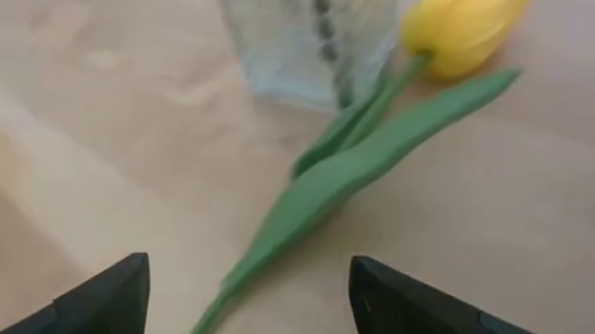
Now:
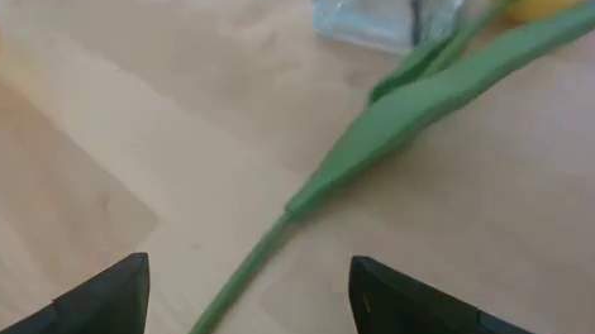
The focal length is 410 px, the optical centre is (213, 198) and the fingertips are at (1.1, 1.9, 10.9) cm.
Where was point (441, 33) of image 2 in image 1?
[364, 96]
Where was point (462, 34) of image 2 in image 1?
[381, 99]
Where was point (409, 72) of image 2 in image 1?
[330, 143]
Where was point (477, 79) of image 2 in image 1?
[387, 154]
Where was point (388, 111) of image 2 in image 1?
[312, 184]
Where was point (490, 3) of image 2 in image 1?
[409, 63]
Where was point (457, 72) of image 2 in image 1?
[371, 146]
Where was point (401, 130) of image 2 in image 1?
[326, 202]
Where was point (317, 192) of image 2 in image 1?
[249, 269]
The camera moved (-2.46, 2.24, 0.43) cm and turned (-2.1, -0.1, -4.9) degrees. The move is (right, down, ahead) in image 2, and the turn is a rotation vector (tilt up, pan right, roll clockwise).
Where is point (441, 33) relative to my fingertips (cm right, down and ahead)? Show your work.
In image 1: (364, 96)
Lens distortion: small
With the camera's turn undone = (364, 96) rotated by (2.1, 0.1, 4.9) degrees = (375, 93)
Disparity in x = 375 - 441 = -66 px
Pixels from centre = 375 - 213 = 162 px
Depth = (focal length × move right - pixels from centre × move ahead) / disparity = (410 × (-2.46) - 162 × 0.43) / (-66) = (-1008.6 - 69.66) / (-66) = -1078.26 / (-66) = 16.3 cm
Right of the camera = (x - centre x) × depth / focal length = (441 - 213) × 16.3 / 410 = 9.1 cm
Down from the camera = (y - centre y) × depth / focal length = (33 - 198) × 16.3 / 410 = -6.6 cm
From the fingertips = (right, down, depth) - fingertips = (9.1, -6.6, 16.3) - (1.1, 1.9, 10.9) = (8.0, -8.5, 5.4) cm
Between the fingers? no
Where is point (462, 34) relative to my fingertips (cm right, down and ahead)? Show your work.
In image 1: (381, 99)
Lens distortion: small
With the camera's turn undone = (381, 99) rotated by (2.1, 0.1, 4.9) degrees = (392, 98)
Disparity in x = 392 - 462 = -70 px
Pixels from centre = 392 - 213 = 179 px
Depth = (focal length × move right - pixels from centre × move ahead) / disparity = (410 × (-2.46) - 179 × 0.43) / (-70) = (-1008.6 - 76.97) / (-70) = -1085.57 / (-70) = 15.5 cm
Right of the camera = (x - centre x) × depth / focal length = (462 - 213) × 15.5 / 410 = 9.4 cm
Down from the camera = (y - centre y) × depth / focal length = (34 - 198) × 15.5 / 410 = -6.2 cm
From the fingertips = (right, down, depth) - fingertips = (9.4, -6.2, 15.5) - (1.1, 1.9, 10.9) = (8.3, -8.1, 4.6) cm
Between the fingers? no
